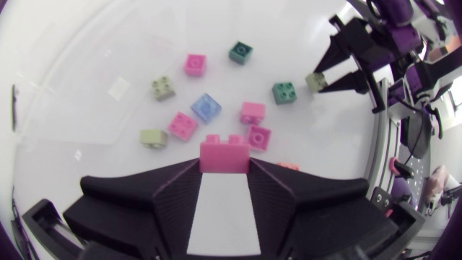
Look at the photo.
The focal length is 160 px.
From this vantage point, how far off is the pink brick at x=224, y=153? 9.8 cm
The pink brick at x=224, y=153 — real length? 3.1 cm
